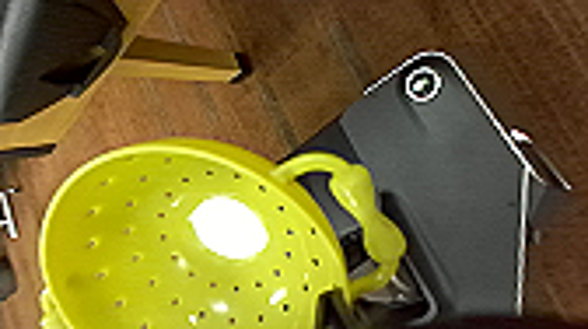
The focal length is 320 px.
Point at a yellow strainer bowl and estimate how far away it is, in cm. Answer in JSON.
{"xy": [187, 239], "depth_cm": 16.6}
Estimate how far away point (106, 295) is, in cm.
14.8
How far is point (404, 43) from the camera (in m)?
0.808
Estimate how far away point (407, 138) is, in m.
0.558
